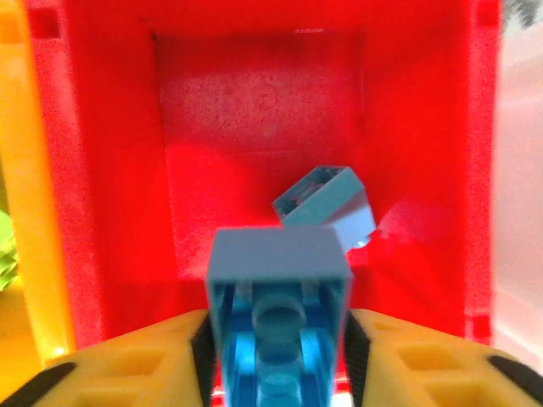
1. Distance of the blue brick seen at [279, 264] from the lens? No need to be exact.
77 mm
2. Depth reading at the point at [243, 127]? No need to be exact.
156 mm
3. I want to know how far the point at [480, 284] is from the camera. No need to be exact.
96 mm
